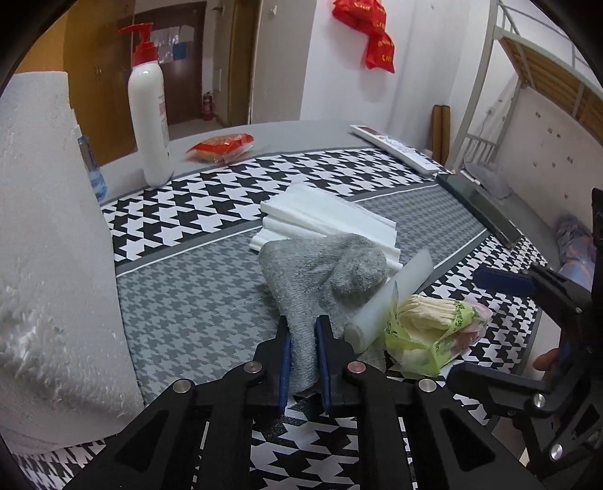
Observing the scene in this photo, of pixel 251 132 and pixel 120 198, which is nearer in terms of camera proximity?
pixel 120 198

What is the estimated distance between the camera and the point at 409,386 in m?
0.070

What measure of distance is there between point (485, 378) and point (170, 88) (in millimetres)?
3861

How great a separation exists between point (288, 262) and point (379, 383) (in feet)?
0.248

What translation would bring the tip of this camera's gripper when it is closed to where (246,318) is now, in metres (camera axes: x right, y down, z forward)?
(-0.034, 0.000, 0.005)

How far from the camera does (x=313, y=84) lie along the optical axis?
100.2 centimetres

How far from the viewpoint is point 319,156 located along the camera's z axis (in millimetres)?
299

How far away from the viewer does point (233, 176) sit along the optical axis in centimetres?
24.1

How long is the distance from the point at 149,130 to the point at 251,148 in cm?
15.7

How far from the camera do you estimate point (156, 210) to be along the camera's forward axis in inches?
7.59

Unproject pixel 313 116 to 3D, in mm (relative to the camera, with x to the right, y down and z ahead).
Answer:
(60, -849, 1165)

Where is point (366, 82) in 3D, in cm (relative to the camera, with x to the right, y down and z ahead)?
(40.2, -113.6, 110.6)

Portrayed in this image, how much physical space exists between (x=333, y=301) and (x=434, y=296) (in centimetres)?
9.6

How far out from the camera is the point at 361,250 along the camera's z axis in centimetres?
13.2

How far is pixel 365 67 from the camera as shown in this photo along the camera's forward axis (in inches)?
39.85

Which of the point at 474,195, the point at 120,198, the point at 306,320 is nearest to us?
the point at 306,320

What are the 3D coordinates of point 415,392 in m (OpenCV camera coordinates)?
(0.038, 0.045, 0.064)

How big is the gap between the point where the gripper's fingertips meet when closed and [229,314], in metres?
0.045

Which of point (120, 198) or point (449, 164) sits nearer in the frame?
point (120, 198)

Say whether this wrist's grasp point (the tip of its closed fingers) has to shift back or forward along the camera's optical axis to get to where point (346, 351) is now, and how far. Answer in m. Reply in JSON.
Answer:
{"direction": "back", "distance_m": 0.040}

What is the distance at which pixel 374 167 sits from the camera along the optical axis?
11.88 inches

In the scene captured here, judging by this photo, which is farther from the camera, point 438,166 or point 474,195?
point 438,166

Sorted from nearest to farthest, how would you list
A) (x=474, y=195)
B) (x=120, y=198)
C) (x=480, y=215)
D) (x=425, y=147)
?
(x=120, y=198) → (x=480, y=215) → (x=474, y=195) → (x=425, y=147)

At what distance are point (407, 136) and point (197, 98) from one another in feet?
9.763

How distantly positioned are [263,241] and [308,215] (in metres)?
0.043

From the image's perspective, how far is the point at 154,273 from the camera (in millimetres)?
146

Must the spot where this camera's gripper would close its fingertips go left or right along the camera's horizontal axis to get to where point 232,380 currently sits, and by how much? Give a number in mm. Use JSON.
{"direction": "left", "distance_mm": 24}
